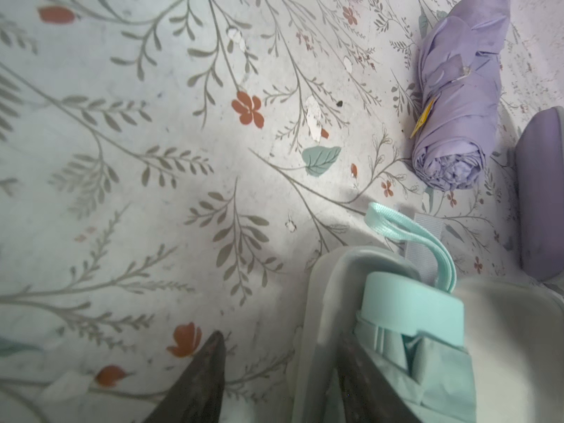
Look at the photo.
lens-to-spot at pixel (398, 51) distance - 18.7 cm
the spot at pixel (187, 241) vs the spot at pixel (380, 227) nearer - The spot at pixel (187, 241)
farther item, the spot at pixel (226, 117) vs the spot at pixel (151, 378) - The spot at pixel (226, 117)
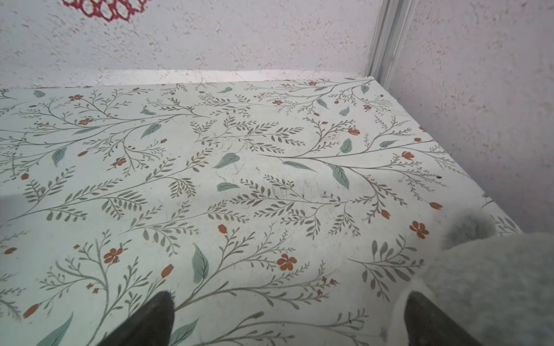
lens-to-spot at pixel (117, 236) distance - 21.1 cm
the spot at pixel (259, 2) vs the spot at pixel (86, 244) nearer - The spot at pixel (86, 244)
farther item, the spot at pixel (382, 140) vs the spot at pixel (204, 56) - The spot at pixel (204, 56)
